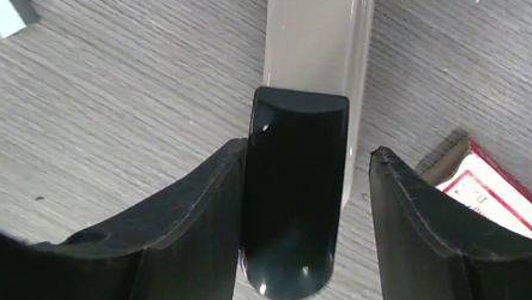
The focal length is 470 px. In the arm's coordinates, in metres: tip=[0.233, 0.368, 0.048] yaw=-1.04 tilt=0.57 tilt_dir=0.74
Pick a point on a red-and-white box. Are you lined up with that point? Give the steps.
Red-and-white box: at (495, 196)
Spot straight below the gripper: (308, 153)
Offset right in the image ≈ 0.065 m
Offset up in the image ≈ -0.023 m
Image right, in the arm's axes = (cos(yaw), sin(yaw)) = (cos(-1.04), sin(-1.04)) = (0.506, -0.862)
Image up, in the arm's axes = (-sin(yaw), cos(yaw)) = (0.862, 0.506)
Move = offset right · image right + offset up · image up = 0.065 · (0.506, -0.862) + (-0.023) · (0.862, 0.506) = (0.013, -0.068) m
Goal = tip + move = (0.233, 0.368) + (0.013, -0.068) = (0.246, 0.300) m
Length of the move = √(0.013² + (-0.068)²) = 0.069 m
Lined up (within 0.02 m)? 0.069 ≥ 0.02, so no
